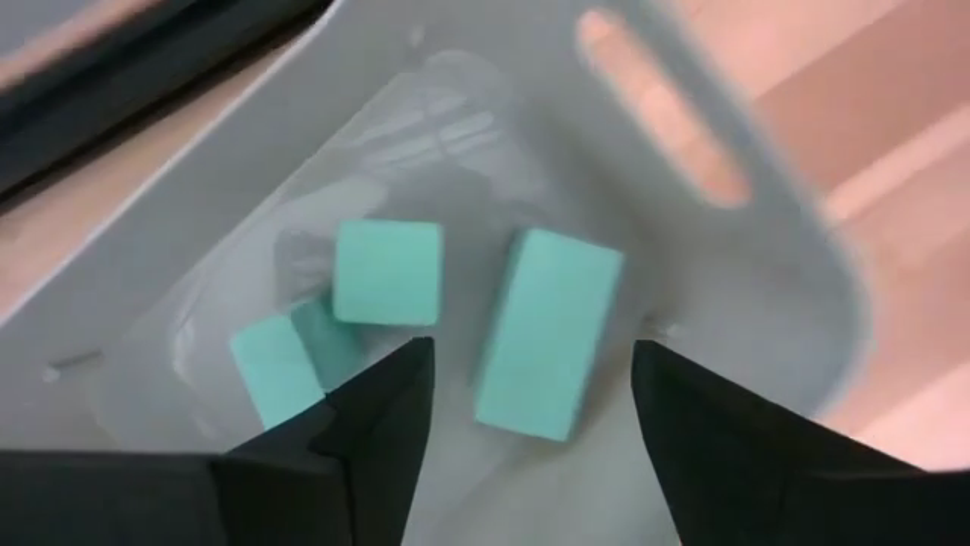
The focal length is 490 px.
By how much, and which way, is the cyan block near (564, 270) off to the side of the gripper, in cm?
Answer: 0.9 centimeters to the right, roughly.
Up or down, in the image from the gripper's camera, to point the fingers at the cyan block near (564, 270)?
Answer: Should be up.
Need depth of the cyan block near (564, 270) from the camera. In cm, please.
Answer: About 12.6 centimeters.
